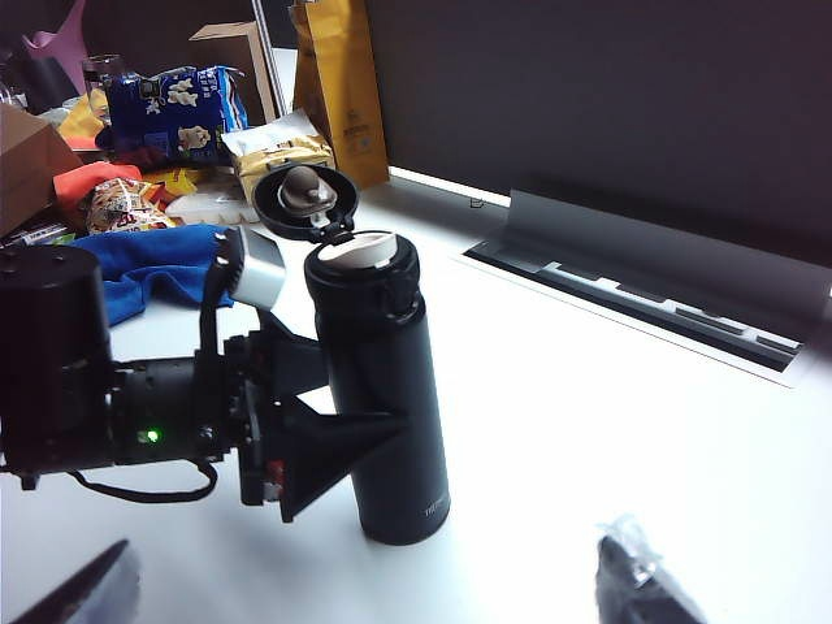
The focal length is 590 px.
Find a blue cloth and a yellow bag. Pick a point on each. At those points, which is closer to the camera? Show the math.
Blue cloth: at (143, 259), depth: about 74.7 cm
Yellow bag: at (341, 85), depth: about 87.4 cm
Depths: 74.7 < 87.4
Answer: blue cloth
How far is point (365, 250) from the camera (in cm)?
30.0
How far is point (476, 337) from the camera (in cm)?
58.1
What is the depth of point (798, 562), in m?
0.353
